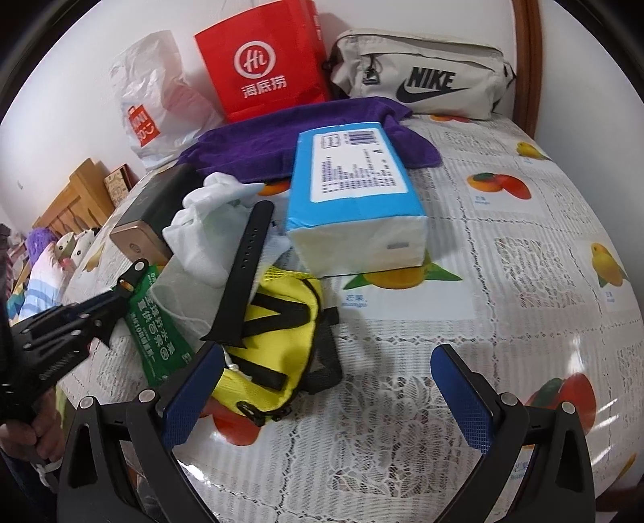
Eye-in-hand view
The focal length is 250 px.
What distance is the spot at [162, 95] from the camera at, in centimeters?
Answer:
Close to 31.8cm.
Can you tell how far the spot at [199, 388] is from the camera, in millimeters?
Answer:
About 79mm.
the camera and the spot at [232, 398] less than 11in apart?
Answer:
yes
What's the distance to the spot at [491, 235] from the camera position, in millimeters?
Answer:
The spot at [491, 235] sits about 185mm away.
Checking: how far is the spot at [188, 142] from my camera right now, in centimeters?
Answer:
Estimated at 43.0cm.
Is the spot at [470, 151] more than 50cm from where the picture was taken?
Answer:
no
